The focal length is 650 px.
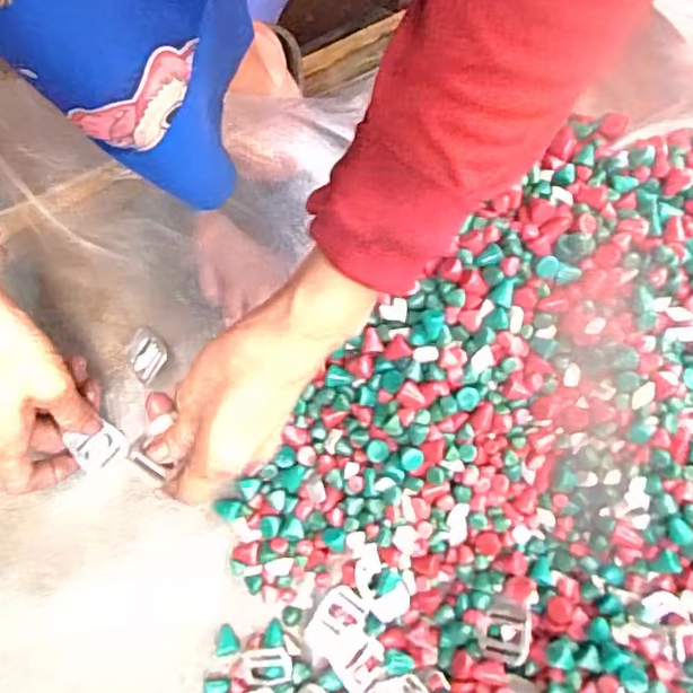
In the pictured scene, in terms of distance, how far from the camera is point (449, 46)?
237mm

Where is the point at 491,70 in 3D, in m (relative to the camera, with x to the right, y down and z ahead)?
(0.052, -0.099, 0.231)

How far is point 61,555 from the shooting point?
0.414 meters

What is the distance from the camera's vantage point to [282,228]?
1.275 ft

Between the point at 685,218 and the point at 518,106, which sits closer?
the point at 518,106

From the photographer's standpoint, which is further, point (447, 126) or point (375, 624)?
point (375, 624)

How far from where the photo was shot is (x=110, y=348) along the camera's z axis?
0.438m

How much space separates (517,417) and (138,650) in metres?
0.280

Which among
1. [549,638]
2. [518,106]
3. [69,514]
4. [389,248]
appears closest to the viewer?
[518,106]

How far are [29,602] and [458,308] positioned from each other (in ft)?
1.056

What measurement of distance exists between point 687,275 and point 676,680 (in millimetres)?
230

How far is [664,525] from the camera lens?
386 millimetres

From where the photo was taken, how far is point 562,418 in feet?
1.332

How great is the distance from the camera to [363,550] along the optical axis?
396mm

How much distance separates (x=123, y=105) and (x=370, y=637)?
1.046ft

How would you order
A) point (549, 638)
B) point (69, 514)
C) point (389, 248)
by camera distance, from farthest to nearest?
point (69, 514) > point (549, 638) > point (389, 248)

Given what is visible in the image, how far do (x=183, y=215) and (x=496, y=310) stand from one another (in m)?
0.207

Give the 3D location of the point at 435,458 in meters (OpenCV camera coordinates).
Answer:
(0.054, 0.068, 0.391)

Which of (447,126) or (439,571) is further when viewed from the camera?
(439,571)

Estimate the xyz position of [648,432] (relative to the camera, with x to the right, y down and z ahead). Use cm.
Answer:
(18.5, 5.3, 39.6)

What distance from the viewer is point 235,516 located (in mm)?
407

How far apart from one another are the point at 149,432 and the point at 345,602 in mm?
157

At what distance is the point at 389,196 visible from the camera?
26.2cm
